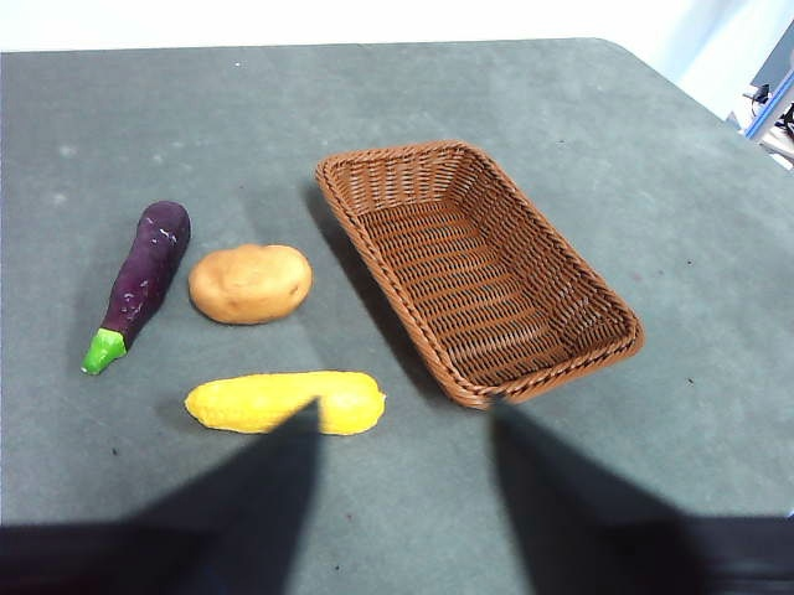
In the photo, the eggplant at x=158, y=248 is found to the left of the gripper.
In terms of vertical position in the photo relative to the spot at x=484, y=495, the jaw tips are further up.
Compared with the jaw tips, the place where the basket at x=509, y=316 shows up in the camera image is higher.
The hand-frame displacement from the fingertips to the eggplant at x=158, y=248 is 19.6 cm left, 4.7 cm down and 31.7 cm forward.
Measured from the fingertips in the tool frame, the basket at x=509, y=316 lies 9.5 cm right, 12.5 cm down and 36.5 cm forward.
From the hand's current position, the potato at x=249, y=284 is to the left.
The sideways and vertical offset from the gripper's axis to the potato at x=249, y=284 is 11.8 cm left and 6.7 cm down.
